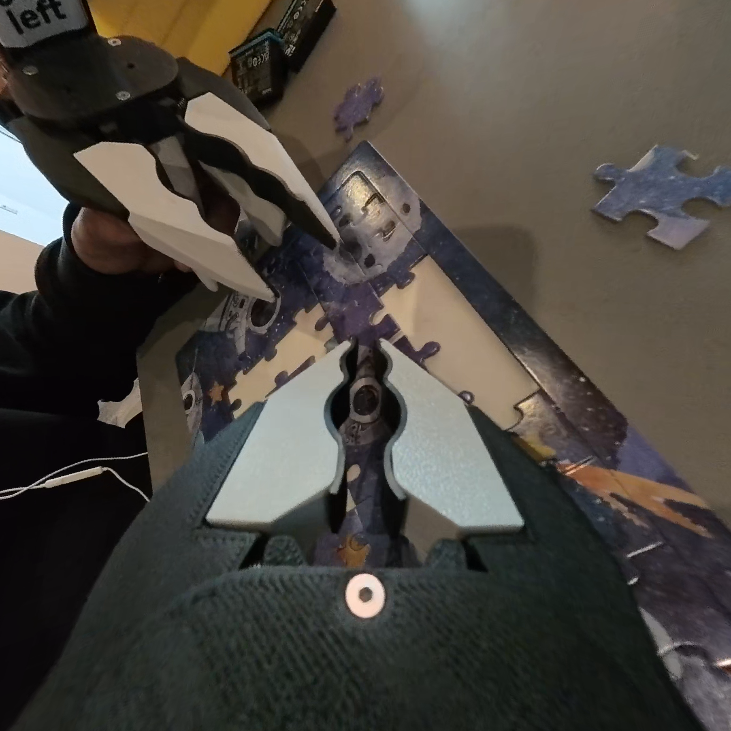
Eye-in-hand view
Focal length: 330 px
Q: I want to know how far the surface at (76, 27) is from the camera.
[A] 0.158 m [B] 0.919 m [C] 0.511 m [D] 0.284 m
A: A
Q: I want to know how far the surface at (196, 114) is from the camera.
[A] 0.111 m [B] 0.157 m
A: B
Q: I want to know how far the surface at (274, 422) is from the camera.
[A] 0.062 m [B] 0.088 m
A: B
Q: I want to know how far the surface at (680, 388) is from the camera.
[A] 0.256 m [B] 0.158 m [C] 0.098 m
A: C
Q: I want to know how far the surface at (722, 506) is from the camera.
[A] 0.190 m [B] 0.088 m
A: B
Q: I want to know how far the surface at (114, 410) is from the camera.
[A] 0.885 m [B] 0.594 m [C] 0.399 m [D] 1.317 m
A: C
